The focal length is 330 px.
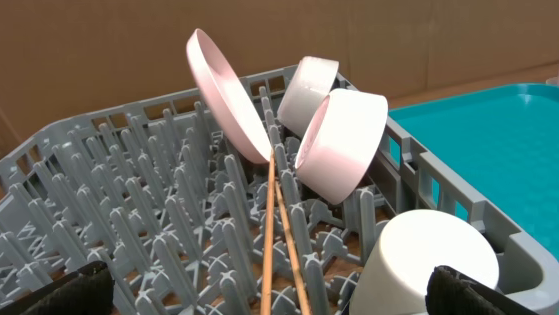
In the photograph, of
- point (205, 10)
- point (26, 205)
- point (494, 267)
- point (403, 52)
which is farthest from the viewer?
point (403, 52)

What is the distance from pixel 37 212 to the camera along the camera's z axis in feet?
1.33

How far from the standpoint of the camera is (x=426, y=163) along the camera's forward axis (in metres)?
0.25

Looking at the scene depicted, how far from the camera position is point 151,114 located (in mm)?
579

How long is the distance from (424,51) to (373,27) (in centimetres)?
10.9

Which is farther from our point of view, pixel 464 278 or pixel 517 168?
pixel 517 168

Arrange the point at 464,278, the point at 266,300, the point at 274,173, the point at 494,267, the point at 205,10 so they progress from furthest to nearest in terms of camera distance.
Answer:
the point at 205,10 > the point at 274,173 > the point at 266,300 > the point at 494,267 > the point at 464,278

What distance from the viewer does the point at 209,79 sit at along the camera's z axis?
0.32m

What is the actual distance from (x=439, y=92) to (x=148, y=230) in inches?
21.85

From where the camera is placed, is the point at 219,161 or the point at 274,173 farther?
the point at 219,161

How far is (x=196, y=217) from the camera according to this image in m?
0.37

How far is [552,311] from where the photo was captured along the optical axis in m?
0.14

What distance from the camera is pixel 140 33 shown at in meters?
0.55

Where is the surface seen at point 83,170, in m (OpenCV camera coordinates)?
(-0.310, 0.021, 0.502)

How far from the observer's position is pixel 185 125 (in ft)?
1.87

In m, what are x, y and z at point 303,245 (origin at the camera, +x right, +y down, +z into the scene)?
(0.019, 0.071, 0.260)

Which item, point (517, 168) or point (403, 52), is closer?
point (517, 168)

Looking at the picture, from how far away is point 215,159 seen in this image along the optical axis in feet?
1.59

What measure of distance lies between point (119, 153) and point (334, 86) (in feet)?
1.19

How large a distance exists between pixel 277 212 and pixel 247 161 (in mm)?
104

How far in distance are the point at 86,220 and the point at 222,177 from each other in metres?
0.18

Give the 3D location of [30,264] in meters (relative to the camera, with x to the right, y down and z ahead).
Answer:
(-0.264, 0.113, 0.330)

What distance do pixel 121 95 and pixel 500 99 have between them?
650 millimetres
